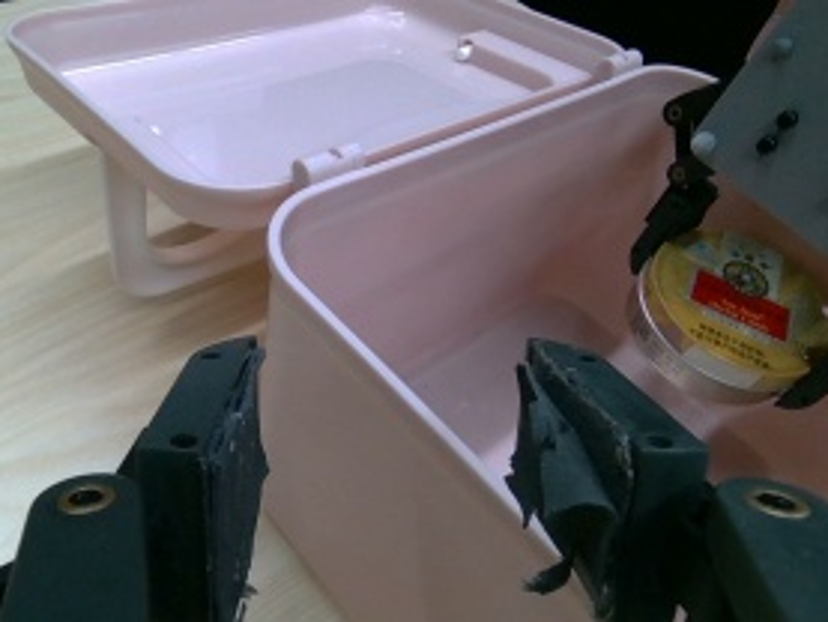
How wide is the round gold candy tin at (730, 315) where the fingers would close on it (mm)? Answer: 65 millimeters.
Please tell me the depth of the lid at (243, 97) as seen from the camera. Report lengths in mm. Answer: 279 millimeters.
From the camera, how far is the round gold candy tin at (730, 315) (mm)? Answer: 237 millimeters.
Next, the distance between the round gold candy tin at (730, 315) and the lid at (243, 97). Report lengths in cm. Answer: 21.3 centimeters.
